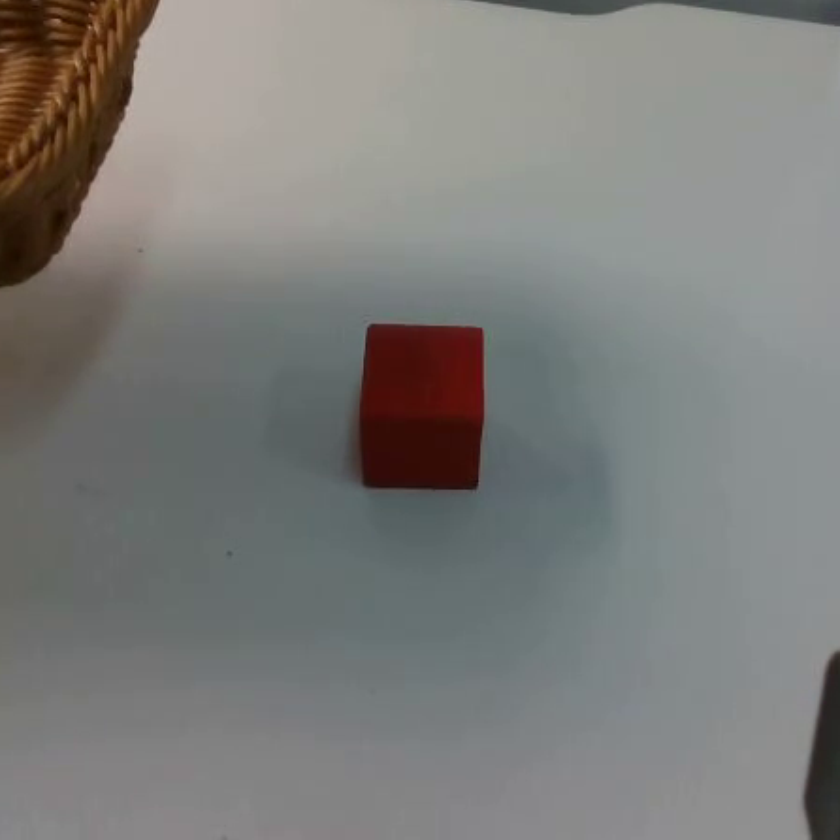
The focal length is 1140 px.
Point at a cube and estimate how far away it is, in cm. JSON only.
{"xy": [422, 405], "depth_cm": 44.6}
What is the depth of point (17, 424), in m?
0.50
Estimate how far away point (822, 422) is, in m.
0.51
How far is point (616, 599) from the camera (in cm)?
44.7
